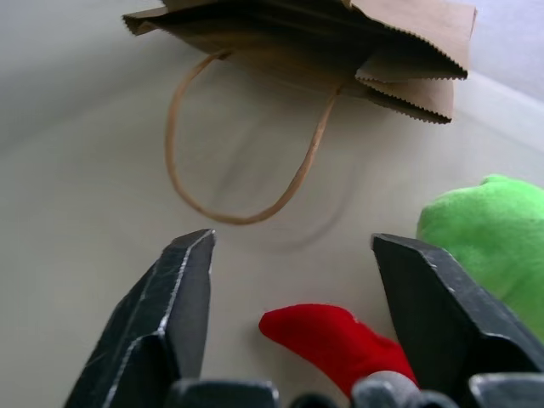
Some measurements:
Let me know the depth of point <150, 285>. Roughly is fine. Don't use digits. seven centimetres
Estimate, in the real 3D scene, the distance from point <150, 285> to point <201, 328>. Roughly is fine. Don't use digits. two centimetres
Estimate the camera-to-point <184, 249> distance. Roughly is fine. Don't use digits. eight centimetres
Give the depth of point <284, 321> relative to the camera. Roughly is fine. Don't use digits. thirteen centimetres
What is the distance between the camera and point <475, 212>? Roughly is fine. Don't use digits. thirteen centimetres
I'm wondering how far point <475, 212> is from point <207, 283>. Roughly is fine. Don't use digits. eleven centimetres
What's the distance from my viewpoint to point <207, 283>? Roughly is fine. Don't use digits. nine centimetres
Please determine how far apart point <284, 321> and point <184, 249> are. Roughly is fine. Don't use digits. seven centimetres
